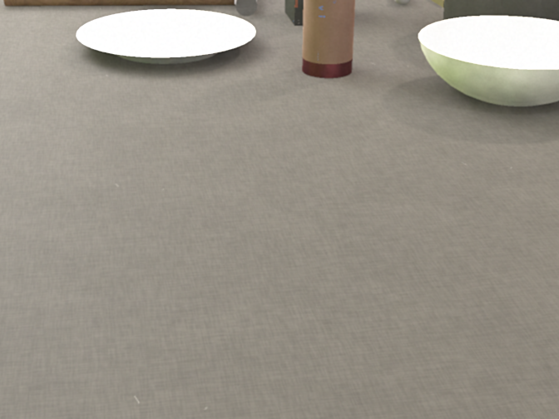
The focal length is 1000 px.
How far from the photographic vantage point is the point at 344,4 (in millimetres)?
983

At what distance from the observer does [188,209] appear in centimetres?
72.7

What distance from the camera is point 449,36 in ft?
3.346

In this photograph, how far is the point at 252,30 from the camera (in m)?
1.102

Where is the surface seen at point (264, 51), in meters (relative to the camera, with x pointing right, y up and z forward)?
(-0.016, 0.172, 1.094)

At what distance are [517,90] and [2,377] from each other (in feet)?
1.788

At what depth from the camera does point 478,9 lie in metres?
1.082

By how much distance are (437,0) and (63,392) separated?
3.008 ft

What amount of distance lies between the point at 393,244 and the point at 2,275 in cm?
25.8

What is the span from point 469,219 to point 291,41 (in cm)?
47.5

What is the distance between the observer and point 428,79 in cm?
101.2

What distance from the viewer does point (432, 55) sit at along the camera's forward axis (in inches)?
36.48

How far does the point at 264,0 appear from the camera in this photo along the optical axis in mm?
1310

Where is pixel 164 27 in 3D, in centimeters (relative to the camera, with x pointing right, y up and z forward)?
(-13.3, 21.1, 115.6)

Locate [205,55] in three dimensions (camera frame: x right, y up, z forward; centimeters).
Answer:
(-7.7, 16.2, 105.1)

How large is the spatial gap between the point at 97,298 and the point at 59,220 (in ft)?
0.381

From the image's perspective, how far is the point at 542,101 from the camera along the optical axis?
917 millimetres
